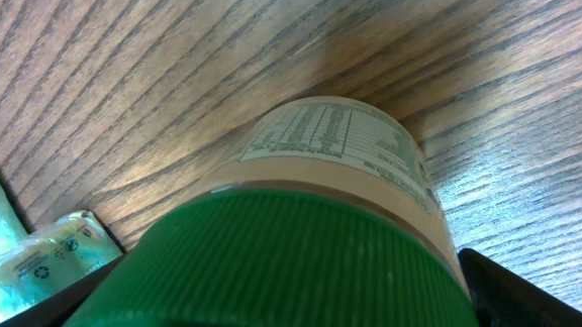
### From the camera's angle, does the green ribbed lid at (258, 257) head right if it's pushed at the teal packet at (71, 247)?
No

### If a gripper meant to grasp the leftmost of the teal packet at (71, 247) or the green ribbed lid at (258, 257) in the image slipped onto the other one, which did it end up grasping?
The green ribbed lid

